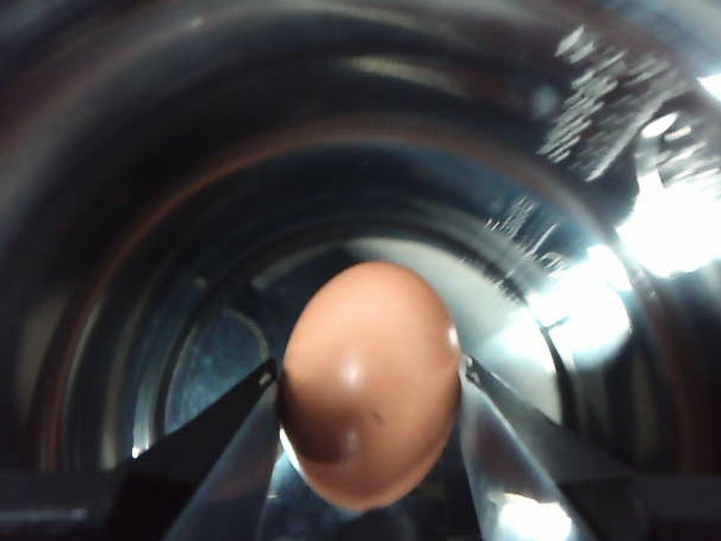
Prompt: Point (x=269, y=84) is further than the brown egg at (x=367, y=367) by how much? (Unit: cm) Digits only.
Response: 4.3

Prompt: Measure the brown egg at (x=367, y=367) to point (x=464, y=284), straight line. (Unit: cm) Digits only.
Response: 9.7

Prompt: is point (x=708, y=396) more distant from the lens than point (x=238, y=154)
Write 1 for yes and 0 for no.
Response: 0

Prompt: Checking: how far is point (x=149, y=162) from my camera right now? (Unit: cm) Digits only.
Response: 16.3

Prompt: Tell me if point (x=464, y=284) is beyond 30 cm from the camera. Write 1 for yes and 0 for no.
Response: 0

